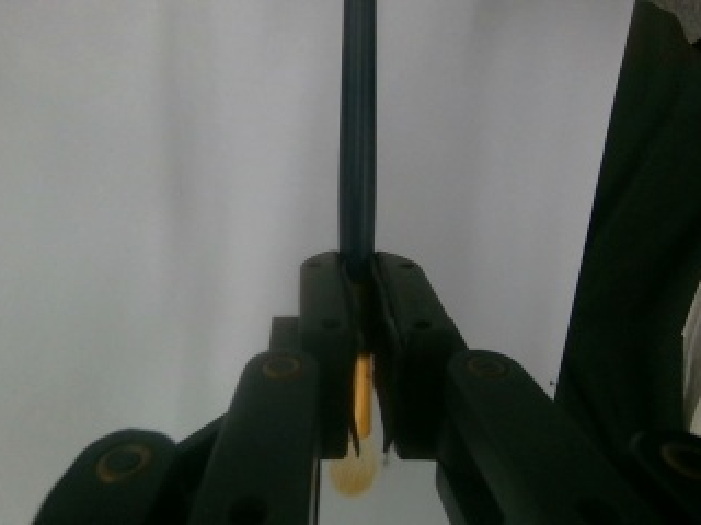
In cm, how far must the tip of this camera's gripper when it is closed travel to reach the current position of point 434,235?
7.5

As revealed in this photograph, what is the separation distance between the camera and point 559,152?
0.632 feet

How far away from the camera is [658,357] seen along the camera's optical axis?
0.986 feet

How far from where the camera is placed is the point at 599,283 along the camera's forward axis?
11.91 inches

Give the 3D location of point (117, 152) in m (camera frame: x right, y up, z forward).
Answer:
(-0.079, 0.037, 0.154)

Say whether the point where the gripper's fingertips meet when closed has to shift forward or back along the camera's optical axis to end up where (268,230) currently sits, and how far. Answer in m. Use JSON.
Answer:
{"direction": "forward", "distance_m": 0.052}

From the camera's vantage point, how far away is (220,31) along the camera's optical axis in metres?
0.16

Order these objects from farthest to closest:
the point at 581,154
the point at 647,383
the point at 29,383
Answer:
the point at 647,383, the point at 581,154, the point at 29,383

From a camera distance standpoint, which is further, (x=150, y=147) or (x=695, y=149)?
(x=695, y=149)

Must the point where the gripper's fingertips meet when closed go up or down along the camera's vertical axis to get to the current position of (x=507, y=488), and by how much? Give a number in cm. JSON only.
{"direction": "down", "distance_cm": 1.8}

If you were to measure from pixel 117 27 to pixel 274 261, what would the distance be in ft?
0.31

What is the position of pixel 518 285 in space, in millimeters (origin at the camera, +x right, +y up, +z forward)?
(64, -9, 188)

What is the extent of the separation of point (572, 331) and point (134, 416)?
255 mm

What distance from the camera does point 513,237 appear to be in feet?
0.62

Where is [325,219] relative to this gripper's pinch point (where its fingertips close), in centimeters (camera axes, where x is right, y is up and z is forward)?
(-1.0, 2.3, 5.6)

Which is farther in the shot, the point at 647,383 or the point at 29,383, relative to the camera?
the point at 647,383

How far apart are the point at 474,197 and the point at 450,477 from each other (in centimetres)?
12.9

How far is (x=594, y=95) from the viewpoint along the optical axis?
19.6 centimetres

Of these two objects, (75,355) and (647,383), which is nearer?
(75,355)

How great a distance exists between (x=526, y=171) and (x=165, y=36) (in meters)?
0.14

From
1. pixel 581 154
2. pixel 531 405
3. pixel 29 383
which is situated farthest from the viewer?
pixel 581 154

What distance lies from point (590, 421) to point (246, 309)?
237mm

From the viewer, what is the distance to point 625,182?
0.30 metres

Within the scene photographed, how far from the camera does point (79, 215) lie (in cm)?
15.1

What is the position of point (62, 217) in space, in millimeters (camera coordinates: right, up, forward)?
(-95, 15, 149)

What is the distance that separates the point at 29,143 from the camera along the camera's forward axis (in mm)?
147

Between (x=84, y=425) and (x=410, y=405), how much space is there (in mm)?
127
